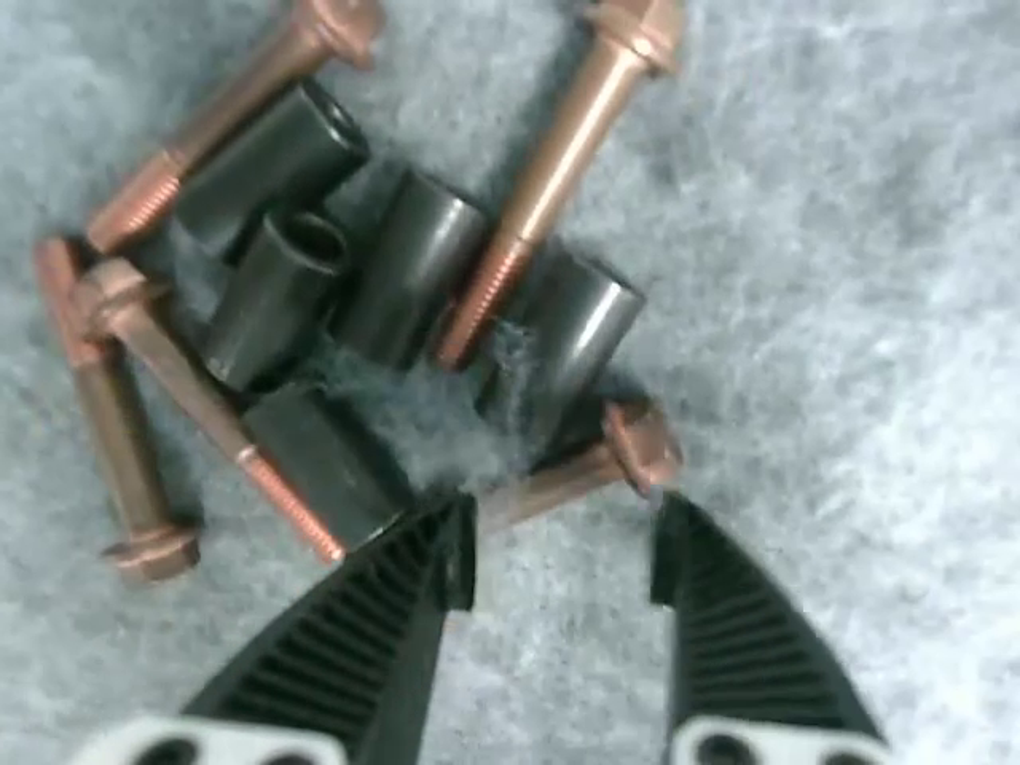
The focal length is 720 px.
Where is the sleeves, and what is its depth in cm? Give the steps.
Pixel: (411, 268)
Edges: (369, 358), (452, 191)
Size in the image = sqrt((452 - 369)^2 + (358 - 191)^2) = 186 px
Real size: about 3.3 cm
Depth = focal length * real size / size in the image = 720 * 3.3 / 186 = 12.8 cm
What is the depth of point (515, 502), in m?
0.137
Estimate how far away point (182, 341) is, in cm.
14.3
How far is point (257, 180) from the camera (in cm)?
12.7
